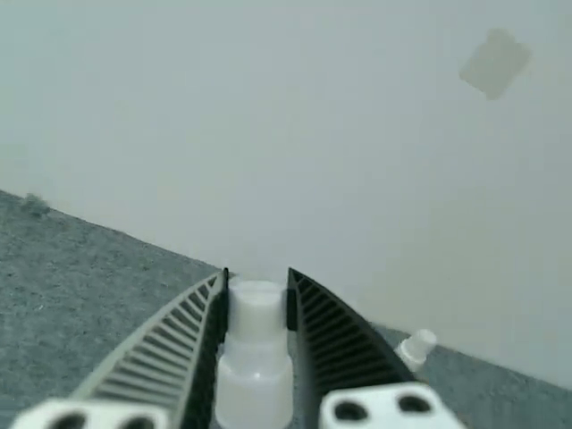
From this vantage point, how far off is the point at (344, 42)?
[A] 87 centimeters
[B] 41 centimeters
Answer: [B]
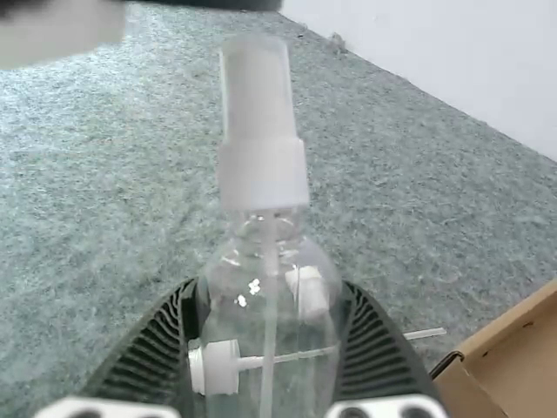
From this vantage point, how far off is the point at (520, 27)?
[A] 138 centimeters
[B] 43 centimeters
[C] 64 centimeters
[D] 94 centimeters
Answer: [B]
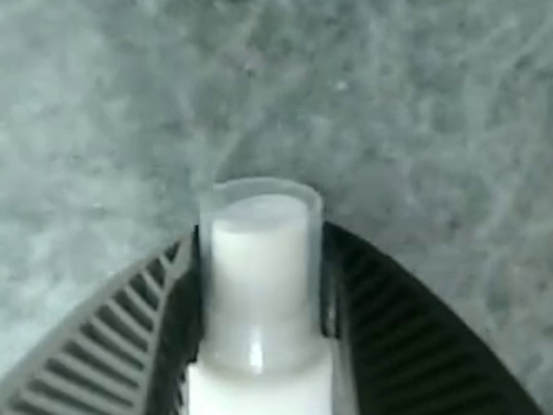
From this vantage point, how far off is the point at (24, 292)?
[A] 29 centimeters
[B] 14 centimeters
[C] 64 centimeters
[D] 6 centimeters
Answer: [B]
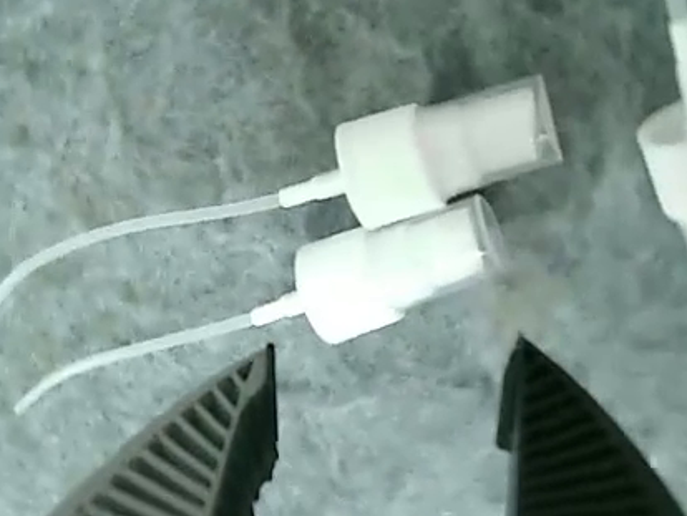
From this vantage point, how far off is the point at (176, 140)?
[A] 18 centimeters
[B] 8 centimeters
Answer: [A]
